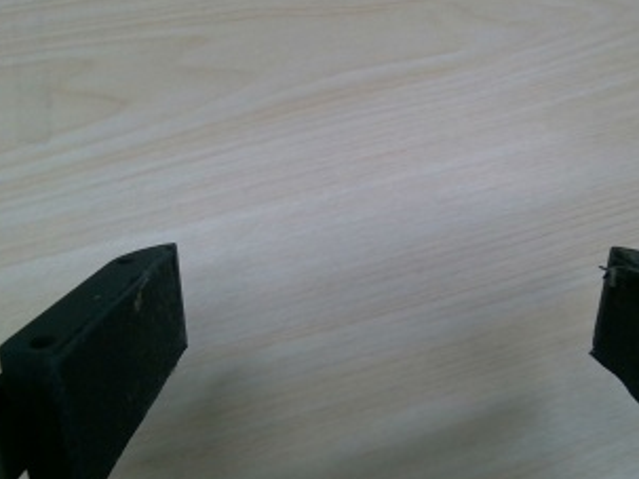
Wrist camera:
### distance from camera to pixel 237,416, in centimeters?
10.5 cm.

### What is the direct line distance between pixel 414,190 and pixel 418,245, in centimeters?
1.8 cm.

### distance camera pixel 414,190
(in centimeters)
13.1 cm.

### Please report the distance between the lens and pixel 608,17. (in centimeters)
16.4 cm.

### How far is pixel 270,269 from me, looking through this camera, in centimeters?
12.1 cm.

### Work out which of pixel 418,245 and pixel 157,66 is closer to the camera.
Pixel 418,245.

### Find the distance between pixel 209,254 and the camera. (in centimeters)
12.4 cm.

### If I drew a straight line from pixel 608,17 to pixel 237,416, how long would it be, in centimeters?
18.6 cm.

